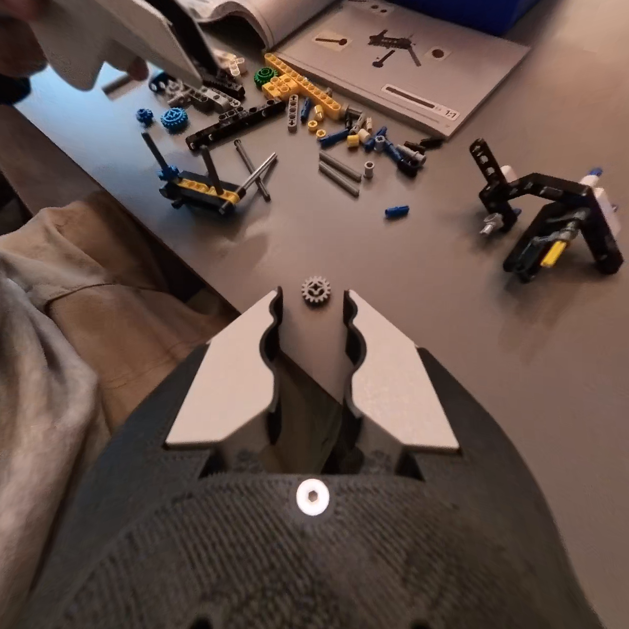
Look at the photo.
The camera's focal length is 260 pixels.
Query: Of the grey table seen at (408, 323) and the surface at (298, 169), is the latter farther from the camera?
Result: Yes.
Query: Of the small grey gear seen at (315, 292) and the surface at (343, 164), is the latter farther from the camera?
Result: Yes.
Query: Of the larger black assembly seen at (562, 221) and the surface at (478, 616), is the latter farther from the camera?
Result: No.
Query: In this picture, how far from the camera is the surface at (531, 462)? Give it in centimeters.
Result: 12.3 centimeters.
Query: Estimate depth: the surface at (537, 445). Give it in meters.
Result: 0.126 meters.
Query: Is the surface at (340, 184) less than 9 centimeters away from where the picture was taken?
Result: No.
